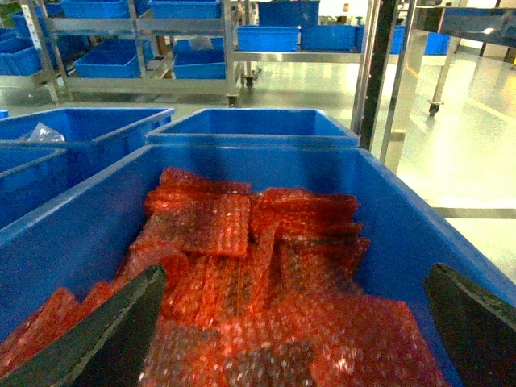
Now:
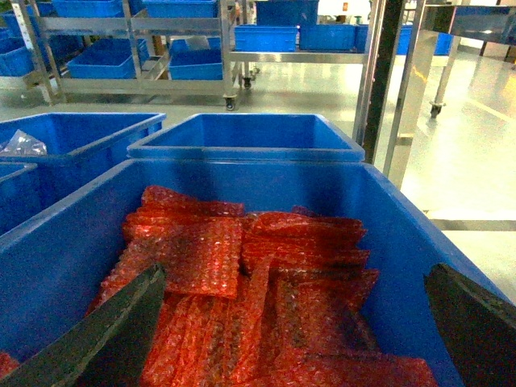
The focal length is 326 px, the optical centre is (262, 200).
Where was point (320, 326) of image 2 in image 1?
[318, 279]
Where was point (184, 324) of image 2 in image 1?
[203, 274]
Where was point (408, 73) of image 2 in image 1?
[401, 71]
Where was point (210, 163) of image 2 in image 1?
[220, 148]
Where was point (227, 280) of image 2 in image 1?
[239, 242]
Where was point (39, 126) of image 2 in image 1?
[55, 119]
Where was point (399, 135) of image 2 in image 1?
[393, 130]
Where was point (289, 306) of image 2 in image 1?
[292, 267]
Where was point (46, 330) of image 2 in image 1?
[88, 279]
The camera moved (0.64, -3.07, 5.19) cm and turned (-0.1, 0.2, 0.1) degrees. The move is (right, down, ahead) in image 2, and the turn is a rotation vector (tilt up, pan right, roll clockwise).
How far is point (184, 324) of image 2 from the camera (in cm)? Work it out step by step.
In image 1: (203, 274)
Lens distortion: small
Corrected for the turn = (203, 274) rotated by (0.1, -0.2, -0.1) degrees = (202, 274)
Parallax in y = 274 − 324 = -50 px
Pixels from centre = 274 − 200 = 74 px
Depth = (focal length × move down − pixels from centre × move ahead) ÷ parallax = (326 × (-3.07) − 74 × 5.19) ÷ (-50) = (-1000.82 − 384.06) ÷ (-50) = -1384.88 ÷ (-50) = 27.7 cm
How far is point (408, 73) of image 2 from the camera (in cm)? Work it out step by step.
In image 1: (401, 71)
Lens distortion: small
Corrected for the turn = (401, 71) rotated by (0.1, -0.2, -0.1) degrees = (400, 70)
Parallax in x = 400 − 408 = -8 px, too small to triangulate
Depth ≈ 64.8 cm
